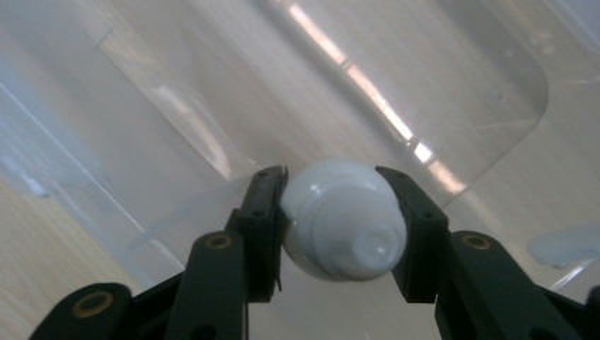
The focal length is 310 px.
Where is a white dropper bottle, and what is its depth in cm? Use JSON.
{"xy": [344, 237], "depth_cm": 7.0}
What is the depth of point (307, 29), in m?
0.18
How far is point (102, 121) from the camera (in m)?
0.19
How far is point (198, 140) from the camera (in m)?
0.19
